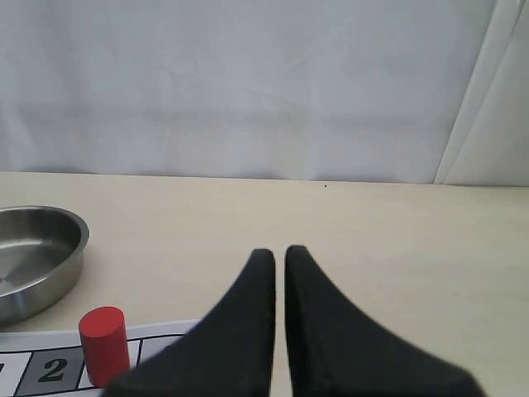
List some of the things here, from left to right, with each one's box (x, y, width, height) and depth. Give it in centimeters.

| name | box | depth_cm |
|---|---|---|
| metal bowl | [0, 206, 89, 118] | 49.8 |
| numbered board | [0, 320, 197, 77] | 35.0 |
| red cylinder | [79, 306, 51, 81] | 31.3 |

